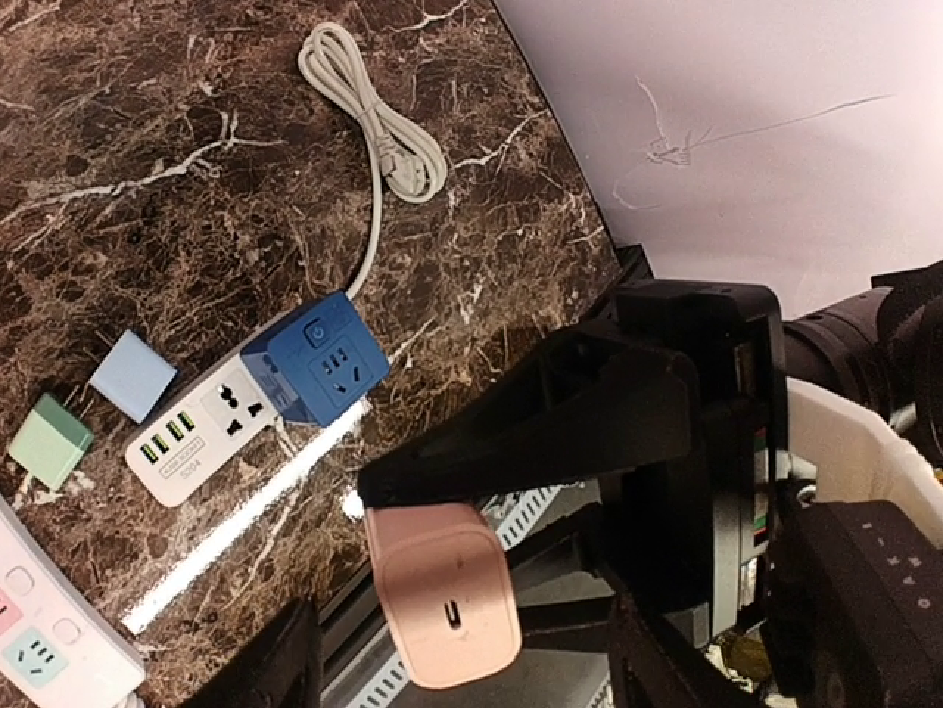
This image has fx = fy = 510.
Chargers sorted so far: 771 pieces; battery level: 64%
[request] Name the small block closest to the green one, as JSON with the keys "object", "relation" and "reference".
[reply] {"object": "light blue block", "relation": "next to", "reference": "green block"}
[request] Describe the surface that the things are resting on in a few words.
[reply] Dark brown marble-patterned surface with white veins
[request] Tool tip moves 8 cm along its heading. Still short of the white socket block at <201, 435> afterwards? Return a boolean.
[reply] True
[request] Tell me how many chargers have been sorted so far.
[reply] 771 pieces
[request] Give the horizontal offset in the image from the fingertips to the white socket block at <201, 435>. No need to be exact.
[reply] Seen from the wrist camera, the white socket block at <201, 435> is offset from the fingertips by 16 cm to the left.
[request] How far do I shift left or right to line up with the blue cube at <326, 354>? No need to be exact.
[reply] Centering the tool tip on the blue cube at <326, 354> calls for a sideways translation of 8 cm to the left.
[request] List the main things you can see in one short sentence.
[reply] There is a white and blue power strip with a coiled cable, a light blue block, a green block, a pale pink power strip and a peach-pink charger by the black gripper.
